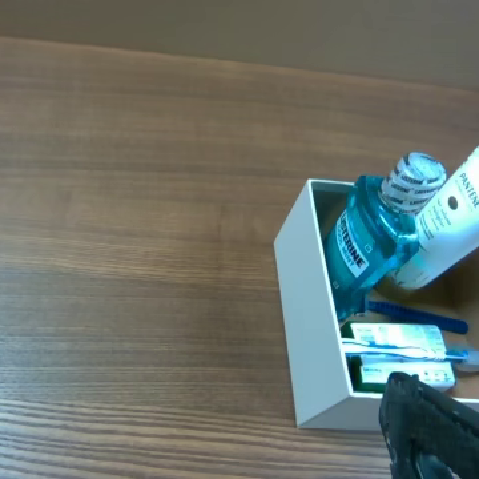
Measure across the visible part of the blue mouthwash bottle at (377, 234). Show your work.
Physical size ≈ 6.6 cm
Edges: (340, 214), (413, 254)
Size in pixels = √((413 - 340)² + (254 - 214)²) = 83 px
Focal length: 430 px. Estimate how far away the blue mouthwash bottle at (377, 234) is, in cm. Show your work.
Distance from the camera = focal length · physical size / size in pixels = 430 · 6.6 / 83 = 34.2 cm
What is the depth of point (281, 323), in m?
0.406
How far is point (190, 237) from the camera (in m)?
0.451
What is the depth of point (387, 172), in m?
0.538
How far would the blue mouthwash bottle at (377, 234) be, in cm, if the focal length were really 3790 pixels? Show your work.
Distance from the camera = focal length · physical size / size in pixels = 3790 · 6.6 / 83 = 301.4 cm
